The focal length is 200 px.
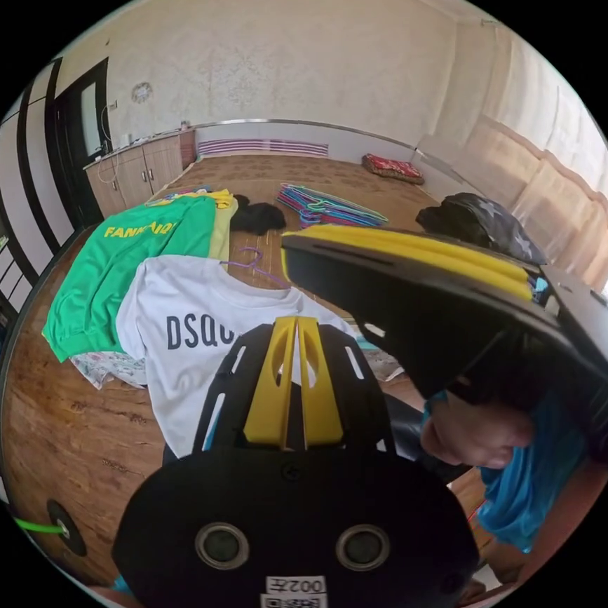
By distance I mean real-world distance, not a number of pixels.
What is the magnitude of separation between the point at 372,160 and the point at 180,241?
2350 millimetres

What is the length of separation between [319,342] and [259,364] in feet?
0.108

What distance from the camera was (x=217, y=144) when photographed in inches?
69.71

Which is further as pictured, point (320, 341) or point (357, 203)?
point (357, 203)

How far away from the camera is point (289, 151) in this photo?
196.7 cm

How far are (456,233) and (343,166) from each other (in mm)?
1946

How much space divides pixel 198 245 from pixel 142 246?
10.01 inches

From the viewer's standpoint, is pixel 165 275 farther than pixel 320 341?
Yes

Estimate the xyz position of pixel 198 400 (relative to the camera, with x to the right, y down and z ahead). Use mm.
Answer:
(-185, 168, 293)

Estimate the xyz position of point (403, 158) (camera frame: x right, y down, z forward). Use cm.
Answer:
(134.2, -197.9, 207.0)

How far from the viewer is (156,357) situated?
1.095ft

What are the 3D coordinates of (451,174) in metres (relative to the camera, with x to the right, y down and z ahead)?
(1.594, -1.412, 1.525)

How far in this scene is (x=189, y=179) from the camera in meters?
1.292

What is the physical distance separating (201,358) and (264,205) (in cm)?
68.6

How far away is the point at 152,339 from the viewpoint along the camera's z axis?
0.347 metres

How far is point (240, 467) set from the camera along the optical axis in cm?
4.3

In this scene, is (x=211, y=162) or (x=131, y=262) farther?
(x=211, y=162)

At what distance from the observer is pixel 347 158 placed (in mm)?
2088

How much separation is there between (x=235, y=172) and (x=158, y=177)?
3.394ft

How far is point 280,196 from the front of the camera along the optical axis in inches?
39.19

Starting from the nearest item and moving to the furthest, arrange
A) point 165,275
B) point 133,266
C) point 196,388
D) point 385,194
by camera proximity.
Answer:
point 196,388 < point 165,275 < point 133,266 < point 385,194

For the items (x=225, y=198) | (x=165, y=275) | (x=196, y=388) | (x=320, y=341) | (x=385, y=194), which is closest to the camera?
(x=320, y=341)

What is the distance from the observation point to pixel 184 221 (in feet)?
1.953
